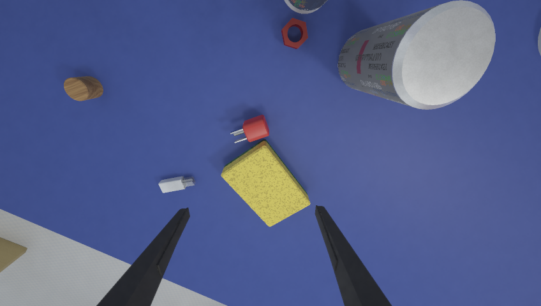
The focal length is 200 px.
Distance of the spot at (198, 48) from the lens? 23.5 cm
depth from camera for the sponge seen at (265, 183) 28.0 cm
For this image, determine the depth of the cylinder seen at (83, 88). 22.6 cm
quick check: the can seen at (422, 55) or the plug seen at (252, 129) closer to cam? the can
